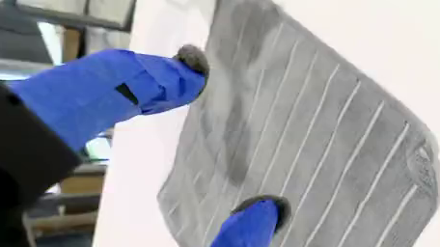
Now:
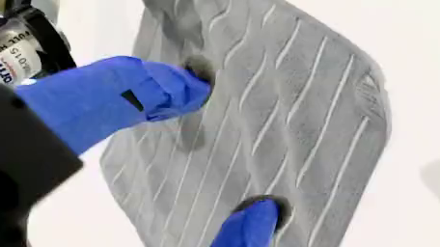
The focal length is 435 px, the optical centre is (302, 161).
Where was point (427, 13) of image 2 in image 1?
out of view
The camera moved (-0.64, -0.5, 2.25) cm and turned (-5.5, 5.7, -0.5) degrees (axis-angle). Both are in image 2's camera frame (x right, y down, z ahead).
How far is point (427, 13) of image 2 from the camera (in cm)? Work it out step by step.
Same point in image 1: out of view, so can't triangulate
Depth: about 23.3 cm
